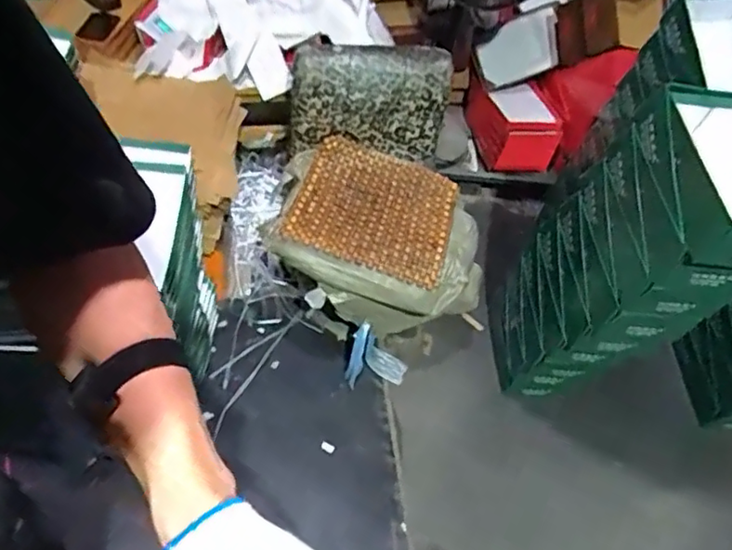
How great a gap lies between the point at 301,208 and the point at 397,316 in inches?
15.46

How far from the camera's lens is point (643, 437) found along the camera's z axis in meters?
1.95

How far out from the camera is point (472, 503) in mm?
1534

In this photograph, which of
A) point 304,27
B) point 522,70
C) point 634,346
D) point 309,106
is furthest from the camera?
point 522,70

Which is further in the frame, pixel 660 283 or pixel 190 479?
pixel 660 283

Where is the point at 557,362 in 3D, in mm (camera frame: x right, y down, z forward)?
(507, 232, 1575)

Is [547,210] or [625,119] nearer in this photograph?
[625,119]

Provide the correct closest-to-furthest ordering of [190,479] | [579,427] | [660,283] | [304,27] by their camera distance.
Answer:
[190,479]
[660,283]
[304,27]
[579,427]

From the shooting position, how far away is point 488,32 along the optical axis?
7.393 ft

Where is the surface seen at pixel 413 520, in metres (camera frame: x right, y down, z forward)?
(0.123, 0.633, 1.536)

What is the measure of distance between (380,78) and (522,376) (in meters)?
0.92

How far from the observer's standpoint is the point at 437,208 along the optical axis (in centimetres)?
168.8

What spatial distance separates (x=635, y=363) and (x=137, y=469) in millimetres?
1904

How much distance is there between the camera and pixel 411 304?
152.2 cm

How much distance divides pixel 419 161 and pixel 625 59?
72.2 centimetres

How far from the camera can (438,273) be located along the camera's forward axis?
5.073ft

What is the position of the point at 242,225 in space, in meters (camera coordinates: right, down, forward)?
(-0.416, -0.168, 2.015)

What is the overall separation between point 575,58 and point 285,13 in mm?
1015

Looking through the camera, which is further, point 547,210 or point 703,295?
point 547,210

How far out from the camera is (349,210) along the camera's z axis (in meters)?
1.63

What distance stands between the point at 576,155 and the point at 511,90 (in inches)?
19.23

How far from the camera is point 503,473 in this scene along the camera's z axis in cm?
156.2

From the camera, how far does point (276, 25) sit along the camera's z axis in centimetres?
181.5
